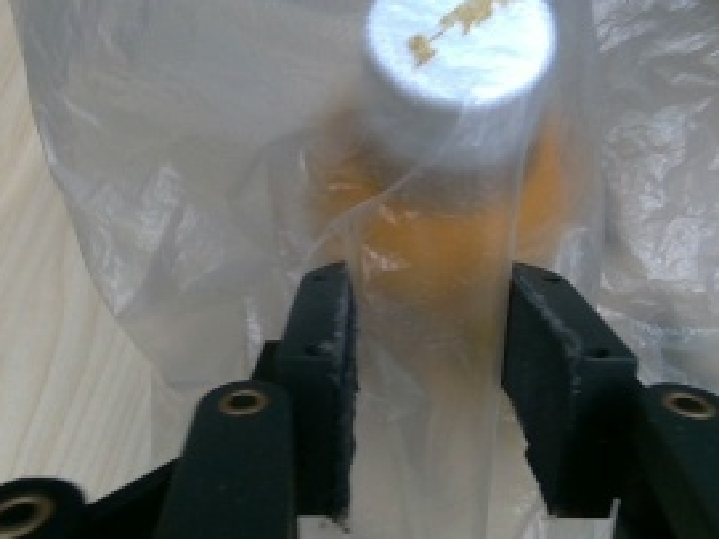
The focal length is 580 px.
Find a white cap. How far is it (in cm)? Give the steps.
Pixel: (460, 41)
Endpoints: (368, 64), (549, 69)
Apparent size = √((549 - 368)² + (69 - 64)²) = 181 px
Physical size ≈ 2.7 cm
Distance from the camera = focal length × physical size / apparent size = 580 × 2.7 / 181 = 8.7 cm
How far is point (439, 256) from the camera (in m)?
0.094
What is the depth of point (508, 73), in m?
0.081
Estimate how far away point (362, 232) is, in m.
0.097
